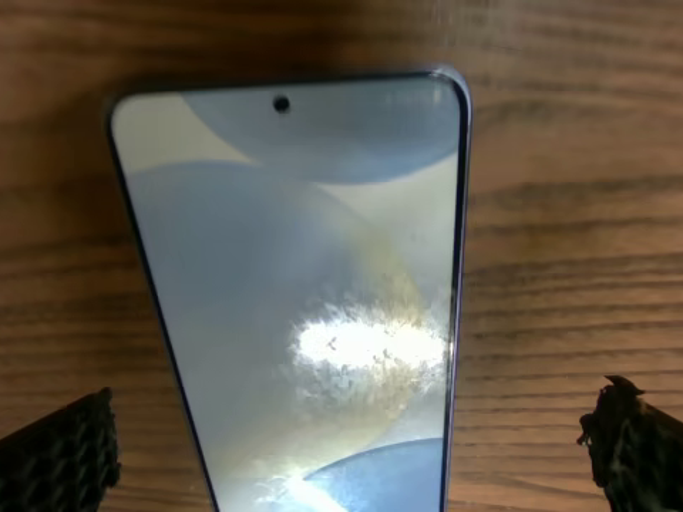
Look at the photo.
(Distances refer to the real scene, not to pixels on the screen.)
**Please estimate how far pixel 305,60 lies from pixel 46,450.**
Approximately 8.5 cm.

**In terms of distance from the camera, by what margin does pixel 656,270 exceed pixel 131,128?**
Depth difference is 2.5 cm.

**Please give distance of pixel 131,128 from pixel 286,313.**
Around 5.4 cm.

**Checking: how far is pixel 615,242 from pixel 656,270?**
Roughly 1.5 cm.

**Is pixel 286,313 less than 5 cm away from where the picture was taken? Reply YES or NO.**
NO.

